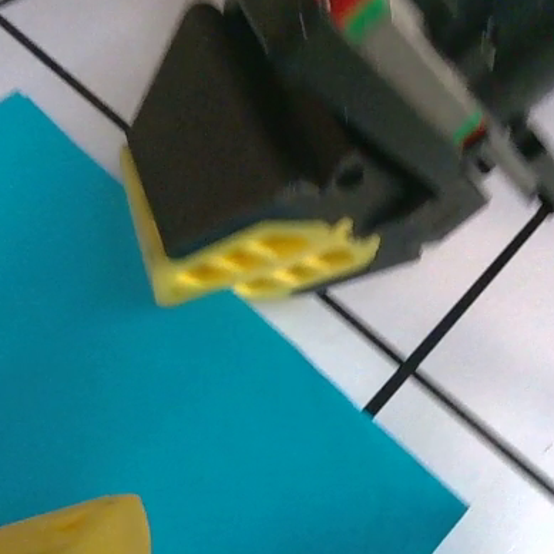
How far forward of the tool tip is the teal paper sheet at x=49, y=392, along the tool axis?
Roughly 5.9 cm
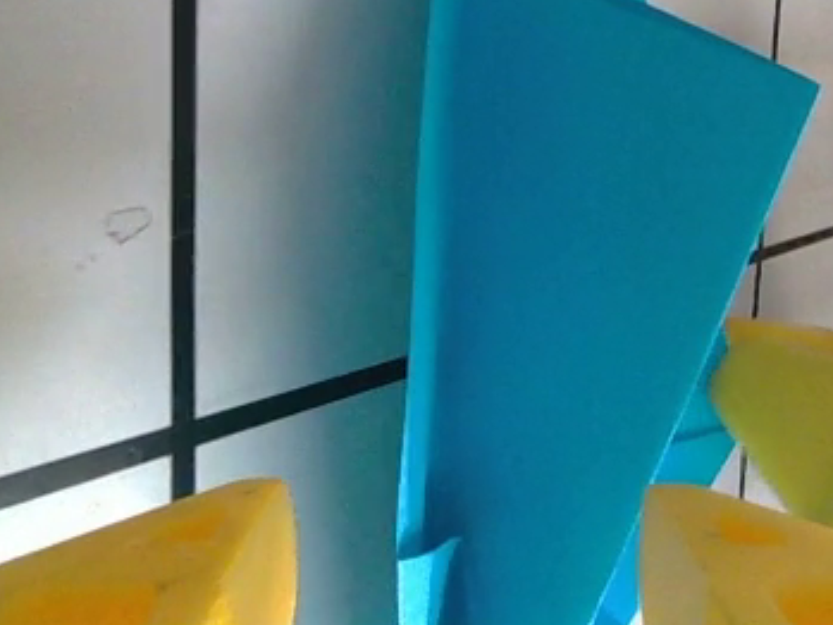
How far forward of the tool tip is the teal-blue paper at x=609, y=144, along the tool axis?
Roughly 6.4 cm
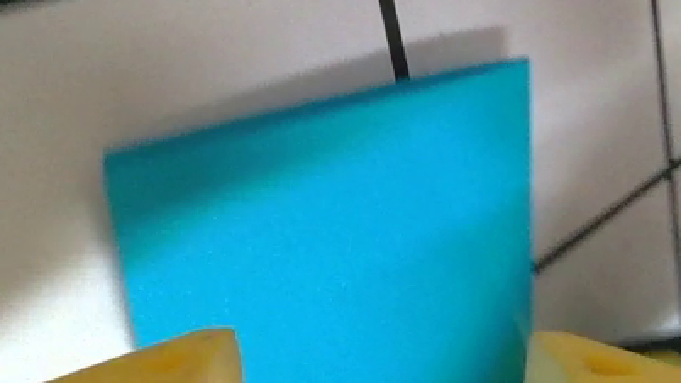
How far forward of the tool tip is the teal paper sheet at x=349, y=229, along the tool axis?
Roughly 4.5 cm
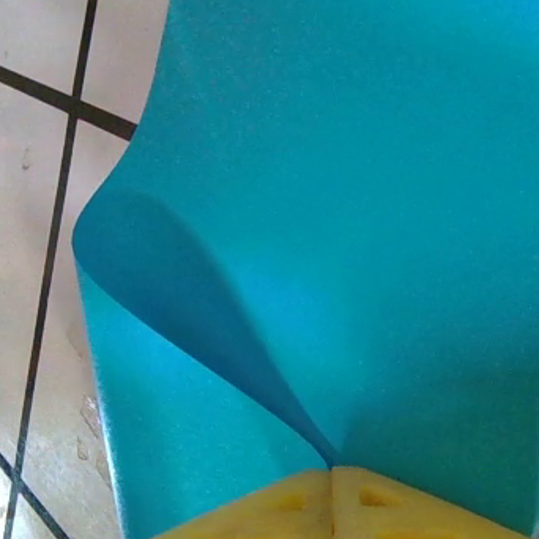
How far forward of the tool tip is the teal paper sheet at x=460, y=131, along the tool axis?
Roughly 1.0 cm
